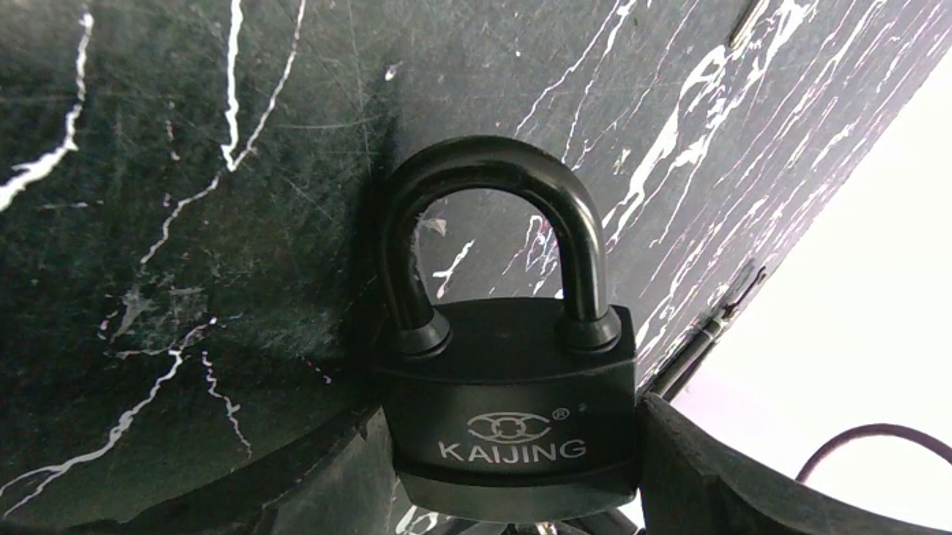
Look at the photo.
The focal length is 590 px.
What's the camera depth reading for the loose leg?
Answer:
Not in view
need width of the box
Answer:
No box visible
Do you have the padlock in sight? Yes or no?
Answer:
Yes
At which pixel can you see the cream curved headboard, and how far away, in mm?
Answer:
No cream curved headboard visible
